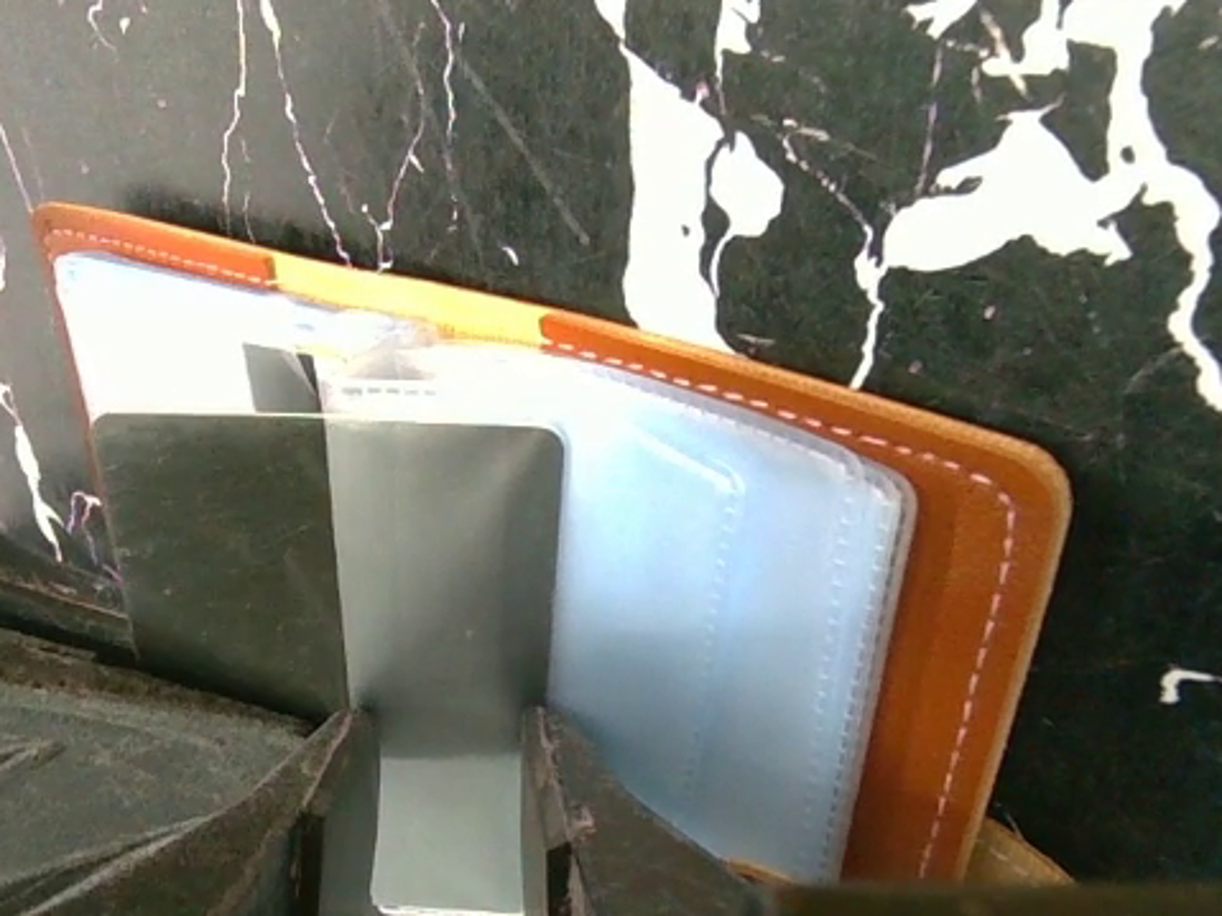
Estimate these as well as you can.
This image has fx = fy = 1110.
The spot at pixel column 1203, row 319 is 0.0 centimeters above the table.
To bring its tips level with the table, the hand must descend 1.5 centimeters.
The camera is 9.3 centimeters above the table.
